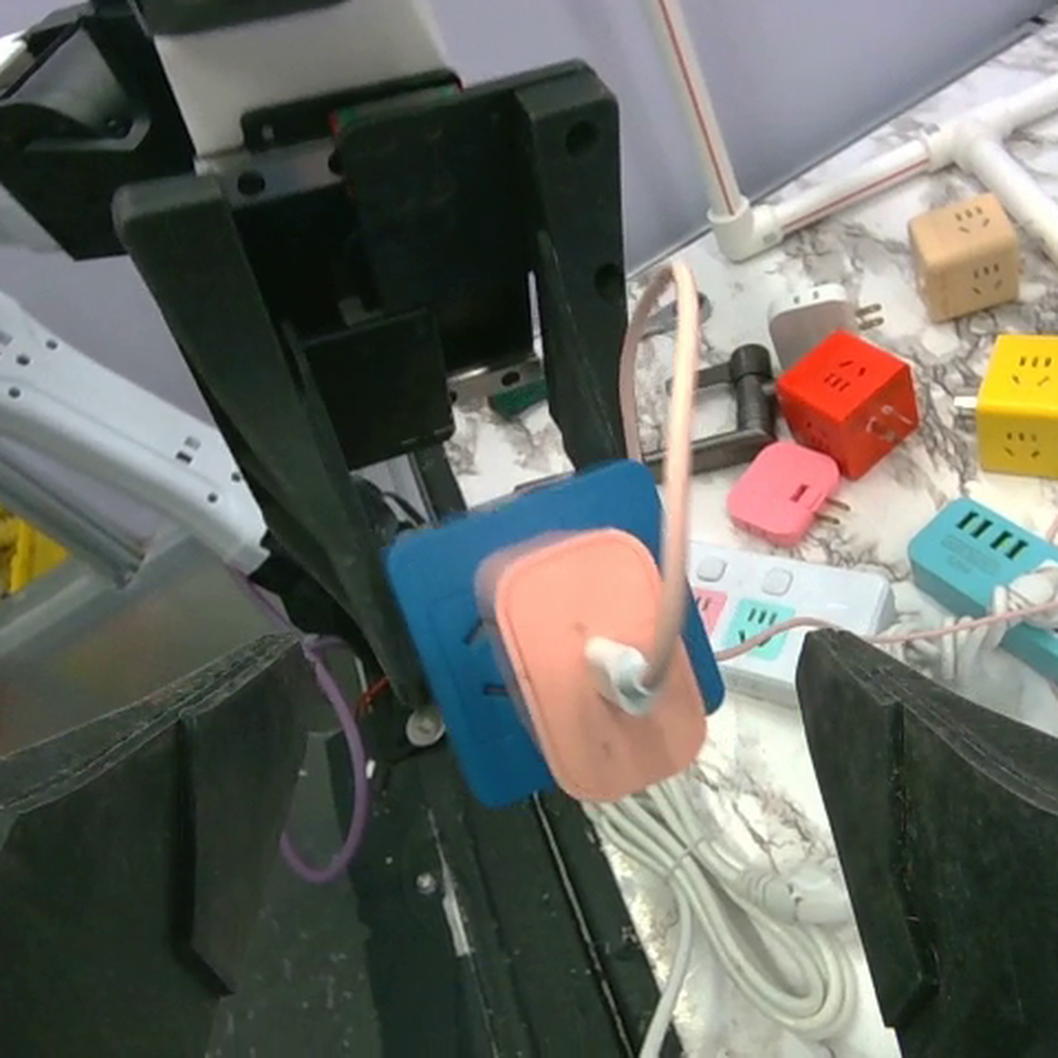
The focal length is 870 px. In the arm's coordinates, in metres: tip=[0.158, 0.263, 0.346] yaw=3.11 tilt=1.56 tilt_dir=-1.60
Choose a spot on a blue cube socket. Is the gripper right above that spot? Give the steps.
Blue cube socket: at (435, 563)
Going straight down, the gripper lands at: (554, 647)
Offset right in the picture ≈ -0.028 m
Offset up in the picture ≈ 0.028 m
Picture right, in the arm's axes = (cos(yaw), sin(yaw)) = (cos(3.11), sin(3.11)) = (-1.000, 0.032)
Picture up, in the arm's axes = (-sin(yaw), cos(yaw)) = (-0.032, -1.000)
Move = offset right × picture right + offset up × picture up = -0.028 × (-1.000, 0.032) + 0.028 × (-0.032, -1.000) = (0.027, -0.029) m
Target = tip + move = (0.158, 0.263) + (0.027, -0.029) = (0.185, 0.234) m
Length of the move = √(0.027² + (-0.029)²) = 0.040 m
Lined up (within 0.02 m)? 0.040 ≥ 0.02, so no
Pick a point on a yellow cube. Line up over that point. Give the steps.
Yellow cube: at (1041, 402)
Going straight down, the gripper lands at: (554, 647)
Offset right in the picture ≈ 0.164 m
Offset up in the picture ≈ 0.266 m
Picture right, in the arm's axes = (cos(yaw), sin(yaw)) = (cos(3.11), sin(3.11)) = (-1.000, 0.032)
Picture up, in the arm's axes = (-sin(yaw), cos(yaw)) = (-0.032, -1.000)
Move = offset right × picture right + offset up × picture up = 0.164 × (-1.000, 0.032) + 0.266 × (-0.032, -1.000) = (-0.173, -0.261) m
Target = tip + move = (0.158, 0.263) + (-0.173, -0.261) = (-0.015, 0.002) m
Length of the move = √((-0.173)² + (-0.261)²) = 0.313 m
Lined up to begin with (within 0.02 m)? 0.313 ≥ 0.02, so no
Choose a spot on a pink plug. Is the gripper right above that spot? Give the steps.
Pink plug: at (783, 490)
Going straight down, the gripper lands at: (554, 647)
Offset right in the picture ≈ 0.017 m
Offset up in the picture ≈ 0.290 m
Picture right, in the arm's axes = (cos(yaw), sin(yaw)) = (cos(3.11), sin(3.11)) = (-1.000, 0.032)
Picture up, in the arm's axes = (-sin(yaw), cos(yaw)) = (-0.032, -1.000)
Move = offset right × picture right + offset up × picture up = 0.017 × (-1.000, 0.032) + 0.290 × (-0.032, -1.000) = (-0.026, -0.289) m
Target = tip + move = (0.158, 0.263) + (-0.026, -0.289) = (0.132, -0.026) m
Length of the move = √((-0.026)² + (-0.289)²) = 0.290 m
Lined up (within 0.02 m)? 0.290 ≥ 0.02, so no
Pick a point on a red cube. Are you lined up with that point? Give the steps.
Red cube: at (845, 397)
Going straight down, the gripper lands at: (554, 647)
Offset right in the picture ≈ 0.067 m
Offset up in the picture ≈ 0.309 m
Picture right, in the arm's axes = (cos(yaw), sin(yaw)) = (cos(3.11), sin(3.11)) = (-1.000, 0.032)
Picture up, in the arm's axes = (-sin(yaw), cos(yaw)) = (-0.032, -1.000)
Move = offset right × picture right + offset up × picture up = 0.067 × (-1.000, 0.032) + 0.309 × (-0.032, -1.000) = (-0.077, -0.307) m
Target = tip + move = (0.158, 0.263) + (-0.077, -0.307) = (0.081, -0.044) m
Length of the move = √((-0.077)² + (-0.307)²) = 0.317 m
Lined up (within 0.02 m)? 0.317 ≥ 0.02, so no
